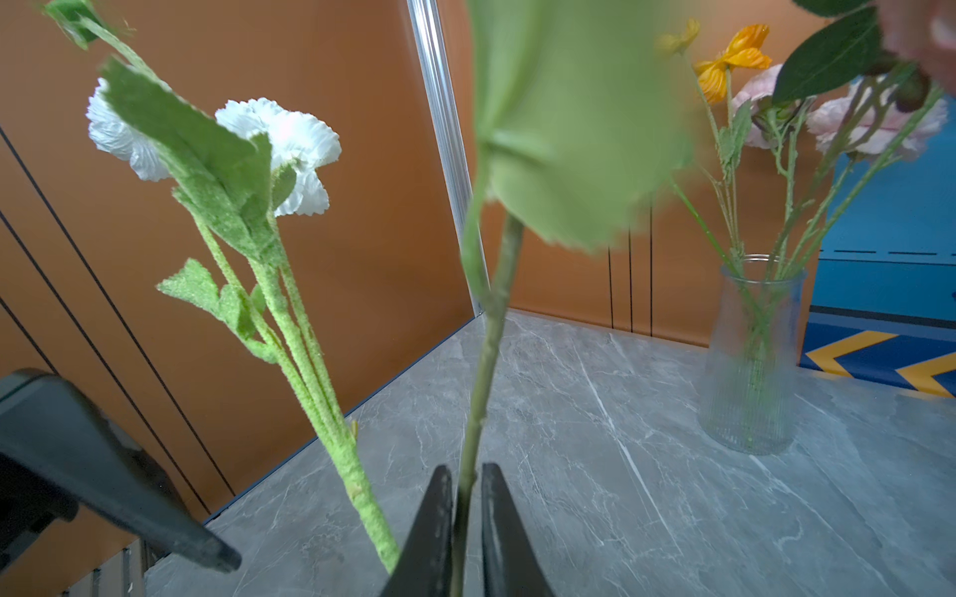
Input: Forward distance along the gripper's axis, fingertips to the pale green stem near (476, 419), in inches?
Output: 0.6 inches
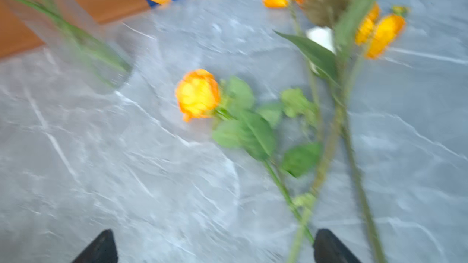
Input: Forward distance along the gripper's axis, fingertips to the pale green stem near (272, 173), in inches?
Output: 6.3 inches
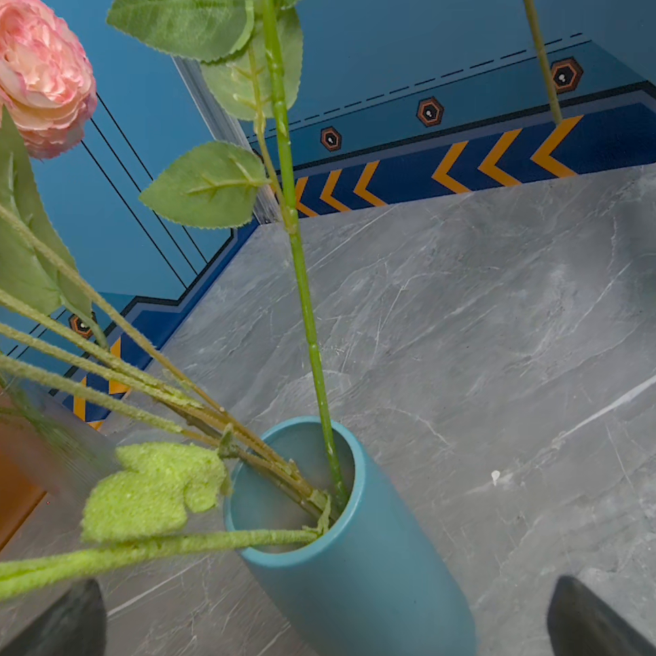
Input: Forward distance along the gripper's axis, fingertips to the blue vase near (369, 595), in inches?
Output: 3.0 inches
